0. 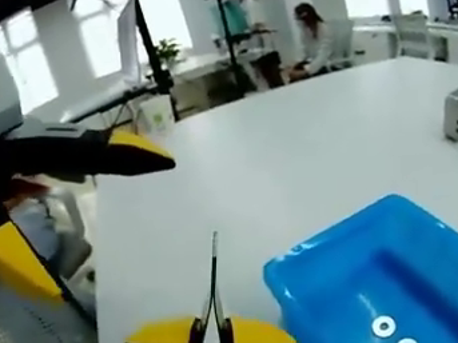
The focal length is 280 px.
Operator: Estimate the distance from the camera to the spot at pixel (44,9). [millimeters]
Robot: 2912
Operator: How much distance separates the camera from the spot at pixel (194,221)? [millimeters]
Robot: 314
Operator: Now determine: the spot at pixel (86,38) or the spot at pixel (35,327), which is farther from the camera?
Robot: spot at pixel (86,38)
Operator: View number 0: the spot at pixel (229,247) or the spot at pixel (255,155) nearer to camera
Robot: spot at pixel (229,247)
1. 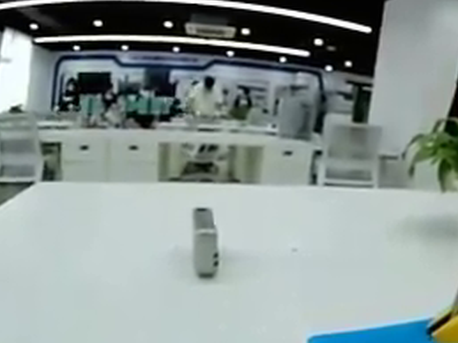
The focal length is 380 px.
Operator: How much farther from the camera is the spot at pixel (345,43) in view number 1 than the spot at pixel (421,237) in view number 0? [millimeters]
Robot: 4909
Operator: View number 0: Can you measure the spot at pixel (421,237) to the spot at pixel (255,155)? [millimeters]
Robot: 288
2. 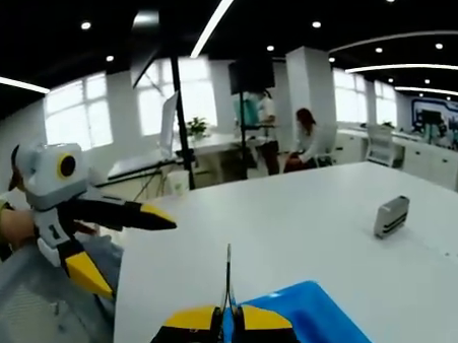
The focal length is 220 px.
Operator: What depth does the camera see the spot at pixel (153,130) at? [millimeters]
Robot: 3931
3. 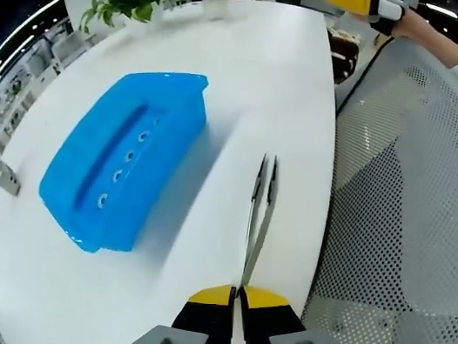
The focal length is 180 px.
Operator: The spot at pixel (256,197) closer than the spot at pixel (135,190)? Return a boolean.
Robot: False
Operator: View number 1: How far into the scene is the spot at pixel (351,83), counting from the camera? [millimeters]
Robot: 5129
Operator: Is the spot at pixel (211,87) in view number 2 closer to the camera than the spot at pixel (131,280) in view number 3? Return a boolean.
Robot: False
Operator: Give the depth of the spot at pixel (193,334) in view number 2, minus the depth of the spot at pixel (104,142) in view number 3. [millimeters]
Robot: -116
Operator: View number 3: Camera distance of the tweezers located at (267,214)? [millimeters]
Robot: 139
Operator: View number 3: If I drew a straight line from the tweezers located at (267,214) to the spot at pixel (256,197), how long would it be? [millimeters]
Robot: 17
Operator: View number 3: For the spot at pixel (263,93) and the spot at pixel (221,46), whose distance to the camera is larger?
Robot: spot at pixel (221,46)
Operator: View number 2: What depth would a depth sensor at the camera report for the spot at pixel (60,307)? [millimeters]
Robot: 156
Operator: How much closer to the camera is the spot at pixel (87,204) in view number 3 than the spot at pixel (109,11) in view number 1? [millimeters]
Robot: 5234
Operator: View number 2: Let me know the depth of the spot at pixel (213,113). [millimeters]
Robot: 4251
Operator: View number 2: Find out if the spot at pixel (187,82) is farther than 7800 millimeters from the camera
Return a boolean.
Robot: False
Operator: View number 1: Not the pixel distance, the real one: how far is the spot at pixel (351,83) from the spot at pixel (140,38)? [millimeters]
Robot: 3349
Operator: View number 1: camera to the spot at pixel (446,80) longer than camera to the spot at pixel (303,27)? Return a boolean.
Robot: False
